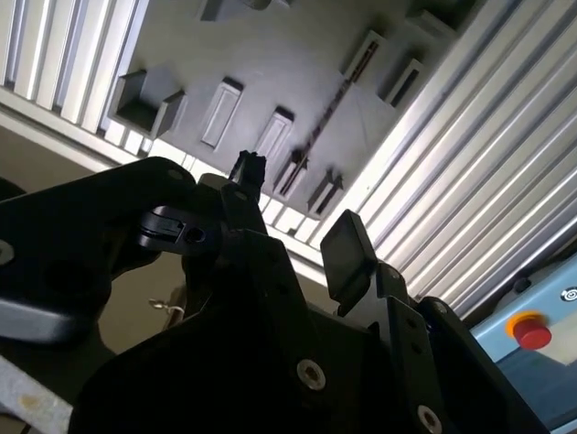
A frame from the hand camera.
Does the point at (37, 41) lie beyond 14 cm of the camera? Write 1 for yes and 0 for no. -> 1
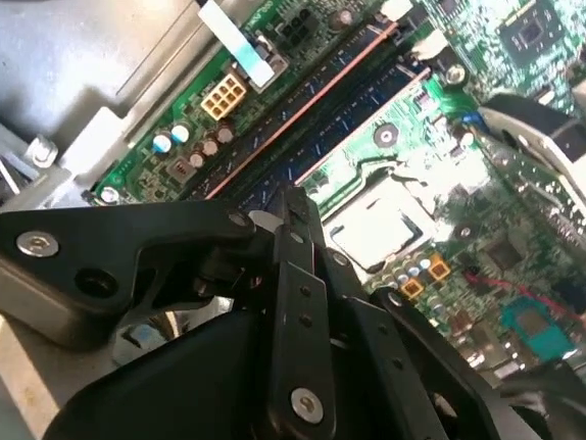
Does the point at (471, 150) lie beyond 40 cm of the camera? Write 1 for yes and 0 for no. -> 0
